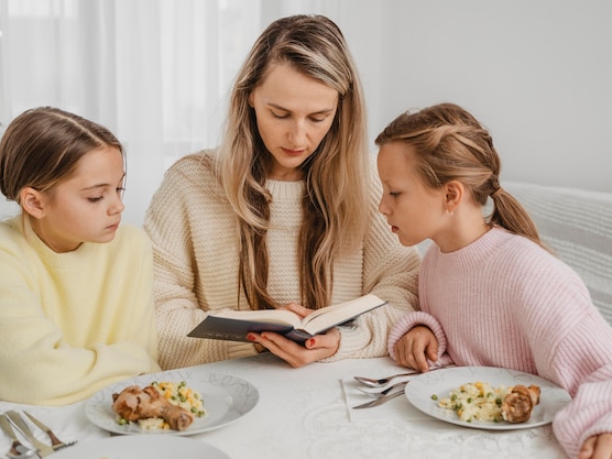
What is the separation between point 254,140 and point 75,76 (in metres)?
1.48

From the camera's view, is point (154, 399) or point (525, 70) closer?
point (154, 399)

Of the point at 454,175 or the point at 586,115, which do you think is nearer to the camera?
the point at 454,175

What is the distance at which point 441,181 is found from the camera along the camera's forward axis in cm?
155

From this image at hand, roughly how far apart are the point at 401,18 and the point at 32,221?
7.80ft

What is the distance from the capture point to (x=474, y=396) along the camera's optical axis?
1270mm

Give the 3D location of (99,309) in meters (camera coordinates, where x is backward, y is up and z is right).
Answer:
(-1.56, -0.16, -0.41)

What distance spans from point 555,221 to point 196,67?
1.68 m

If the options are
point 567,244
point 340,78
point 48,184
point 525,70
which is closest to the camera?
point 48,184

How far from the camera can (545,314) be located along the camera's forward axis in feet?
4.53

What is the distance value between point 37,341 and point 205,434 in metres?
0.37

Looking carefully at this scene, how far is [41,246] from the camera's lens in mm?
1473

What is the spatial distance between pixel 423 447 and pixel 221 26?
2568 mm

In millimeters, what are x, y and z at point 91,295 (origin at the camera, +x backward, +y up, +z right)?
(-1539, -131, -425)

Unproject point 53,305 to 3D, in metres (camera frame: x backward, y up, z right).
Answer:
(-1.48, -0.15, -0.48)

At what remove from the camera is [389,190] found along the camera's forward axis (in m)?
1.61

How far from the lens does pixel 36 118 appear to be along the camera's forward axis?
1448 millimetres

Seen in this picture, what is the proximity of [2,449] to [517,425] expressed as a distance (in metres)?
0.76

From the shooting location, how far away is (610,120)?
2622mm

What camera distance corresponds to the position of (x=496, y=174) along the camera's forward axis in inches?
64.1

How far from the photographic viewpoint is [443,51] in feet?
10.6

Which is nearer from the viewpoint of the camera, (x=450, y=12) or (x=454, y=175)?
(x=454, y=175)

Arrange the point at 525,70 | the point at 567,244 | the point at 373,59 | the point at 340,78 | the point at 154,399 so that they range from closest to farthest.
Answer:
1. the point at 154,399
2. the point at 340,78
3. the point at 567,244
4. the point at 525,70
5. the point at 373,59
